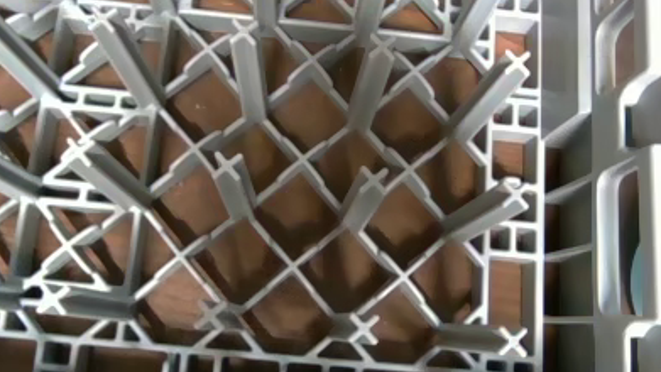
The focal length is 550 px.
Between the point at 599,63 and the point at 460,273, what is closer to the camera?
the point at 599,63

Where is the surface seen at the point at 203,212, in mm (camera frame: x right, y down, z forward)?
(-66, 14, 283)

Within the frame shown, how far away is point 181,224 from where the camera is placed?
0.921 ft

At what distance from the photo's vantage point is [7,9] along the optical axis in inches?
11.74

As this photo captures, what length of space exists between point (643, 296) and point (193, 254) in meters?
0.196

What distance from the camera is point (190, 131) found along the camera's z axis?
294 mm

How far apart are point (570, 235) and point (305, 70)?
159 millimetres

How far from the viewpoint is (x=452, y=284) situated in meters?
0.283

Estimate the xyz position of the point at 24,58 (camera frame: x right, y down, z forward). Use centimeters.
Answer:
(-13.7, -5.7, 24.7)

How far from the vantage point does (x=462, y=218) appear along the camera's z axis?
25.5cm

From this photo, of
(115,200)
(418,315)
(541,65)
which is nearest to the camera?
(115,200)

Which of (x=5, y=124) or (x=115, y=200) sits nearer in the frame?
(x=115, y=200)

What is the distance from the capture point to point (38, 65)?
0.855 feet

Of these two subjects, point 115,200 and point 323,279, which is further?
point 323,279

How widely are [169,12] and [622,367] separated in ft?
0.888

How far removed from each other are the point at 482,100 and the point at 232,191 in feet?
0.382

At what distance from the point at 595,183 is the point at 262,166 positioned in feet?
0.521

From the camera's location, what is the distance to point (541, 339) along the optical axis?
27.0 cm

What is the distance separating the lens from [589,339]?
237 mm

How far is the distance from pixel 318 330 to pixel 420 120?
124 mm

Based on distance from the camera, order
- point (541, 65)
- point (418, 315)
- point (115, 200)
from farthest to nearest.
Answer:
point (541, 65)
point (418, 315)
point (115, 200)

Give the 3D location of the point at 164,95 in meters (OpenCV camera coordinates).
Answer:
(-0.087, -0.047, 0.289)

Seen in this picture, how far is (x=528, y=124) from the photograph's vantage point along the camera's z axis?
30.3cm
